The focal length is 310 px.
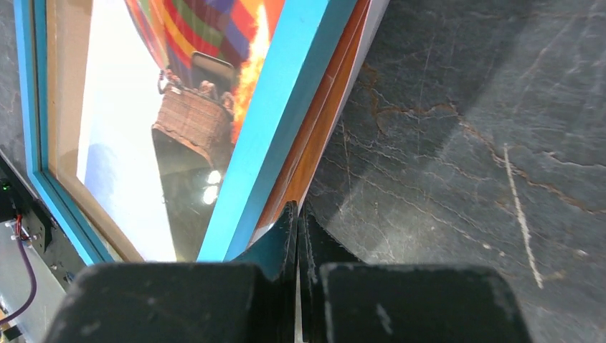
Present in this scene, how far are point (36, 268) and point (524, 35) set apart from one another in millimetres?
735

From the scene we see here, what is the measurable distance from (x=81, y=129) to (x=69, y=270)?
0.259m

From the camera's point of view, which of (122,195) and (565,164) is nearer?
(565,164)

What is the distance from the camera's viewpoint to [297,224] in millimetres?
111

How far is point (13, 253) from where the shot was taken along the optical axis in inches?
23.36

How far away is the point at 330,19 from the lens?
0.120 metres

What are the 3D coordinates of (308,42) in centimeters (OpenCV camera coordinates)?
(0.2, -4.9, 11.9)

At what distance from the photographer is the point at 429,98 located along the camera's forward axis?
14.9 centimetres

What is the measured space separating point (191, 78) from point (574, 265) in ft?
0.786

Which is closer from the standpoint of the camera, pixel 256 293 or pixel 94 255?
pixel 256 293

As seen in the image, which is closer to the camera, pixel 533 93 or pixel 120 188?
pixel 533 93

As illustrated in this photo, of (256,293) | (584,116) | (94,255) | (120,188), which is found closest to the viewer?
(256,293)

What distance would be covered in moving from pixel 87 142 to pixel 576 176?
0.400 m

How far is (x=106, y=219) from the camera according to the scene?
34.9 cm

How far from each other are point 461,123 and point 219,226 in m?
0.135

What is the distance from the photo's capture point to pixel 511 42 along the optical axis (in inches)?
5.00

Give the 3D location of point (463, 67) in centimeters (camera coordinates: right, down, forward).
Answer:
(7.2, -4.6, 13.8)

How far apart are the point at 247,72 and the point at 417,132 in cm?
10.5

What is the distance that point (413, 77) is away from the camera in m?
0.150

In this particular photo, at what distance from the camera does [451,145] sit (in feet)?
0.488

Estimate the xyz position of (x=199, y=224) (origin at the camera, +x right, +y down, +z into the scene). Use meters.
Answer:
(-0.086, 0.044, 0.257)

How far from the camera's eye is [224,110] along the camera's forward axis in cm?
20.7

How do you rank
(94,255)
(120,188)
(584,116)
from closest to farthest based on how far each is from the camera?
1. (584,116)
2. (120,188)
3. (94,255)
